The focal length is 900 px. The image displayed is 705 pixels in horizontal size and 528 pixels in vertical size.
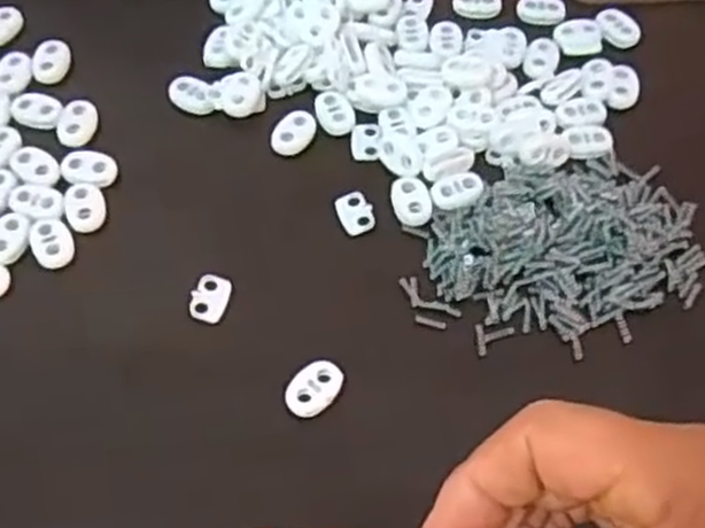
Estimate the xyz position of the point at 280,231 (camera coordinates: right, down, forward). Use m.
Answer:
(-0.029, -0.013, 0.360)

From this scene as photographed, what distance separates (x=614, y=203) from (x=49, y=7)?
0.892ft

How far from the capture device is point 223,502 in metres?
0.320

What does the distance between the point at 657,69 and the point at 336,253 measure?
17.3cm

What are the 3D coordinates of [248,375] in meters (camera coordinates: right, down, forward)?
(-0.039, 0.042, 0.334)

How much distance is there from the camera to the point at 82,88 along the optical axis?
395 mm

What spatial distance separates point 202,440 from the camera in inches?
12.84

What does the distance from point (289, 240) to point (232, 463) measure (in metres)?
0.090

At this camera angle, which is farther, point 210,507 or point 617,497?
point 210,507

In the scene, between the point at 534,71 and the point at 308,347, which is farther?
the point at 534,71

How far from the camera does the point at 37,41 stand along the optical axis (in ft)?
1.336

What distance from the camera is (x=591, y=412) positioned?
206 millimetres

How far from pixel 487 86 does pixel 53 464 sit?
230 millimetres

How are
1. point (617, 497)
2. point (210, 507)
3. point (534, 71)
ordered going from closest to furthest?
point (617, 497) < point (210, 507) < point (534, 71)

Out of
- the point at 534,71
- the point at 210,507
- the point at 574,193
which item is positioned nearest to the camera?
the point at 210,507

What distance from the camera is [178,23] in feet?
1.362

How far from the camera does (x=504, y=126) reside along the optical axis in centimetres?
37.5

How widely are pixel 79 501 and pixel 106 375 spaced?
4.5 centimetres

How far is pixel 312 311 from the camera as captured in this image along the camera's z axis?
34.4cm

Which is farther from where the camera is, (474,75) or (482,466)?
(474,75)

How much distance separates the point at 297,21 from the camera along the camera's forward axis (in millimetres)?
406

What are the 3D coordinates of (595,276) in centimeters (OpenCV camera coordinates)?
(9.4, 0.5, 34.6)

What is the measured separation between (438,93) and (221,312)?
0.133 meters
